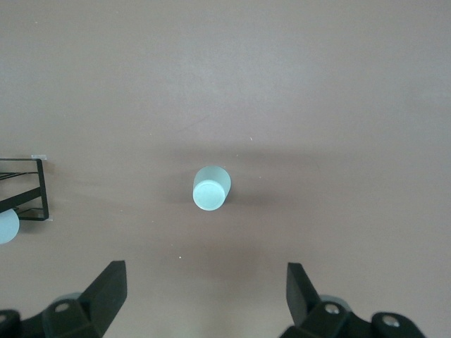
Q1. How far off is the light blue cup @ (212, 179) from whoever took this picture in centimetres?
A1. Roughly 47.9 centimeters.

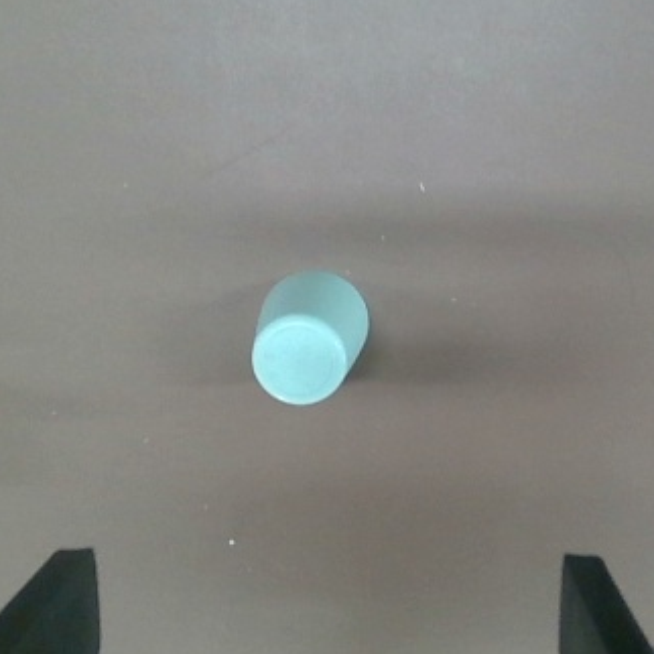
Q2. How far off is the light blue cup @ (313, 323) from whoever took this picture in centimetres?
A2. Roughly 45.9 centimeters.

